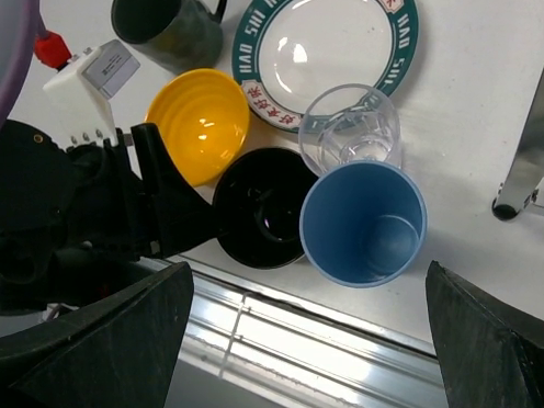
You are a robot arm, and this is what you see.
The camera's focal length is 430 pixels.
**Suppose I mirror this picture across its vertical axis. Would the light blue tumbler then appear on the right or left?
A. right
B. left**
B.

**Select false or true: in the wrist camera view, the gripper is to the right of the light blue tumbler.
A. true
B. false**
B.

